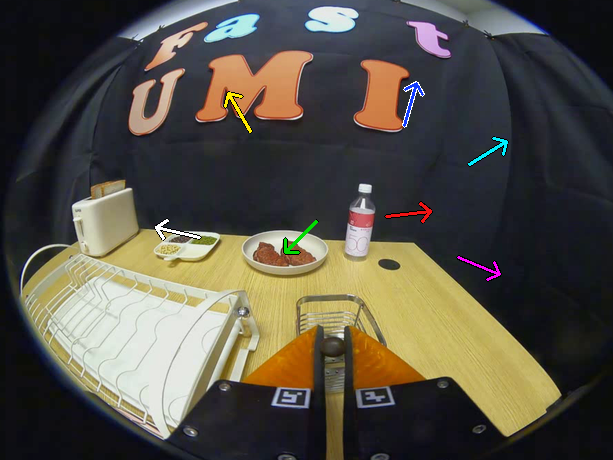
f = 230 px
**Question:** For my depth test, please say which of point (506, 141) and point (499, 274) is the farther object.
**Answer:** point (499, 274)

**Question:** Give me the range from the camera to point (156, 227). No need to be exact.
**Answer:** 72 cm

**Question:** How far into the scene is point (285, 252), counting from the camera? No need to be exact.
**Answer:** 49 cm

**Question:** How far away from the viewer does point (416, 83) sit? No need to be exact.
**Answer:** 50 cm

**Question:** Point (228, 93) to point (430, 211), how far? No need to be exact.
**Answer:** 78 cm

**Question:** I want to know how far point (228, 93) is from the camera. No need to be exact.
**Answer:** 54 cm

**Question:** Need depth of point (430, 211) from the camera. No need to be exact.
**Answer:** 65 cm

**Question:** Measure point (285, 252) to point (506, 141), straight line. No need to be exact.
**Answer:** 86 cm

